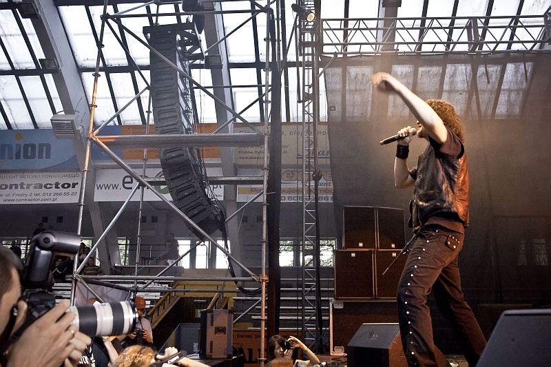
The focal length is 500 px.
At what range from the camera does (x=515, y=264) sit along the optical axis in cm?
622

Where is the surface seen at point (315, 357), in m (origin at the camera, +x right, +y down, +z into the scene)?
(0.30, 1.32, 3.80)

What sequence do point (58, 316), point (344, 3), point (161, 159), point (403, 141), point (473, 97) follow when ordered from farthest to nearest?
1. point (344, 3)
2. point (473, 97)
3. point (161, 159)
4. point (403, 141)
5. point (58, 316)

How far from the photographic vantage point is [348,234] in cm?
605

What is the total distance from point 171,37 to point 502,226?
15.4ft

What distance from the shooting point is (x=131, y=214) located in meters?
15.6

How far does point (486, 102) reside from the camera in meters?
7.03

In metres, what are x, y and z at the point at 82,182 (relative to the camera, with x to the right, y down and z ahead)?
(-1.77, -0.01, 4.61)

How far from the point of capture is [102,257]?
1373 centimetres

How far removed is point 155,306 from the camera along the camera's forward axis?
929 cm

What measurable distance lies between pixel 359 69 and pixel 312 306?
366 centimetres

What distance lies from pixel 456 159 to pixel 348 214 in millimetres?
4009

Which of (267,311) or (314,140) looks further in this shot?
(314,140)

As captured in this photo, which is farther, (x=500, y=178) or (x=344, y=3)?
(x=344, y=3)

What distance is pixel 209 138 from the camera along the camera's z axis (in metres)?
5.03

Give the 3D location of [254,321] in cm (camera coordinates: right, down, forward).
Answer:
(-32, 212, 771)

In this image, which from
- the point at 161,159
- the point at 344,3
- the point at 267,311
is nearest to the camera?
the point at 267,311

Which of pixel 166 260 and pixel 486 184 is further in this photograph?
pixel 166 260

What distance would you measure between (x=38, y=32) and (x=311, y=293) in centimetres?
836

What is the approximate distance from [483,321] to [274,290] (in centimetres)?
253

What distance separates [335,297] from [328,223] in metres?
8.00

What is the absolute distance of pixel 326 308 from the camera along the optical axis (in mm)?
8445

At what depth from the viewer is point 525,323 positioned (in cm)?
104
